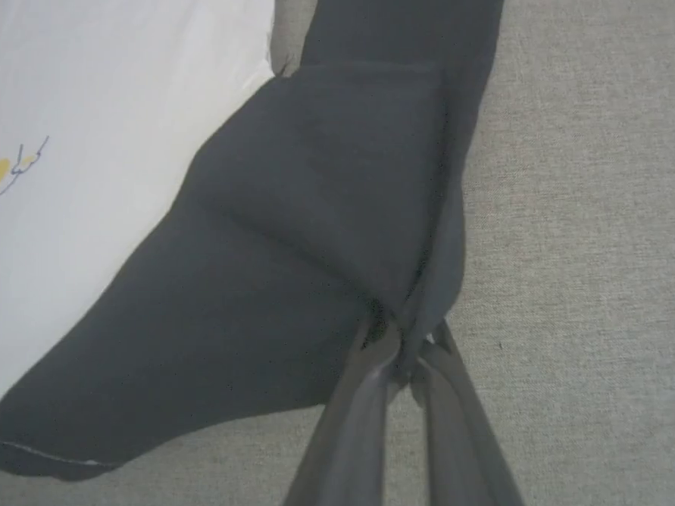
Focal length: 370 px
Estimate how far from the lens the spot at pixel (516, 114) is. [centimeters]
I'd say 18.3 cm.

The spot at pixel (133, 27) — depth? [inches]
The spot at pixel (133, 27) sits about 9.0 in away.

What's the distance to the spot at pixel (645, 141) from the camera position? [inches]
Its depth is about 6.6 in.

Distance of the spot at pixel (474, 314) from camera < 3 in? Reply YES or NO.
NO

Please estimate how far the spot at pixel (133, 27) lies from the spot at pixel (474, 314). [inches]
9.8 in

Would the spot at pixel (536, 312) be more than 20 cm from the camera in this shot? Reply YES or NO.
NO

